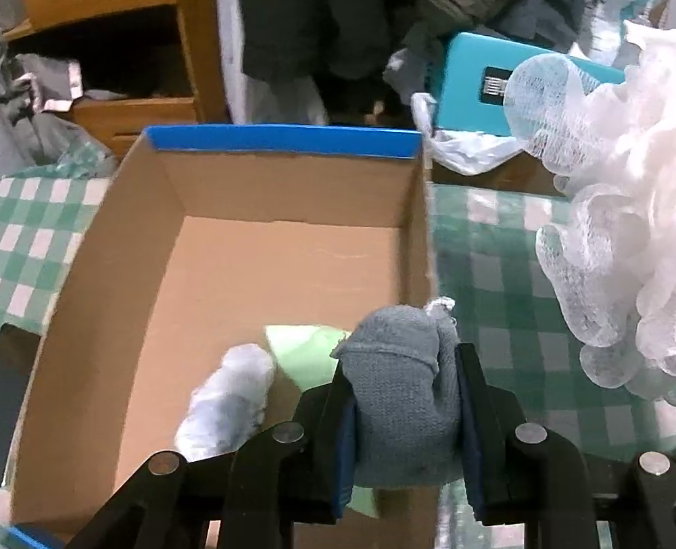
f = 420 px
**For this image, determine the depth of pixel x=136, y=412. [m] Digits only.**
0.290

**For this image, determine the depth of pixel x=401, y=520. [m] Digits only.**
0.240

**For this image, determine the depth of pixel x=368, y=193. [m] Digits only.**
0.328

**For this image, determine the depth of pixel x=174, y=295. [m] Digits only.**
0.343

